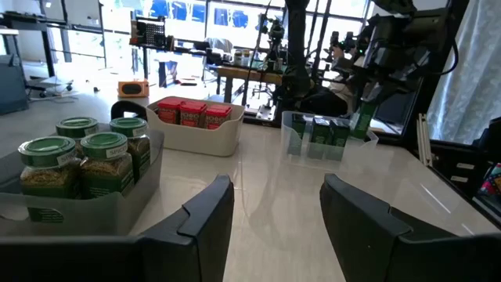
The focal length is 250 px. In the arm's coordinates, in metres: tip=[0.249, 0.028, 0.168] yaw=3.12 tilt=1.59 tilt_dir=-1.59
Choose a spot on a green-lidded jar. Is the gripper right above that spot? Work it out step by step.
Green-lidded jar: at (106, 164)
Going straight down, the gripper lands: below the picture
Gap right in the picture ≈ -0.170 m
Gap up in the picture ≈ 0.169 m
Picture right, in the arm's axes = (cos(yaw), sin(yaw)) = (cos(3.12), sin(3.12)) = (-1.000, 0.022)
Picture up, in the arm's axes = (-sin(yaw), cos(yaw)) = (-0.022, -1.000)
Move = gap right × picture right + gap up × picture up = -0.170 × (-1.000, 0.022) + 0.169 × (-0.022, -1.000) = (0.166, -0.173) m
Target = tip + move = (0.249, 0.028) + (0.166, -0.173) = (0.415, -0.145) m
Length of the move = √(0.166² + (-0.173)²) = 0.240 m
Lined up (within 0.02 m)? 0.240 ≥ 0.02, so no
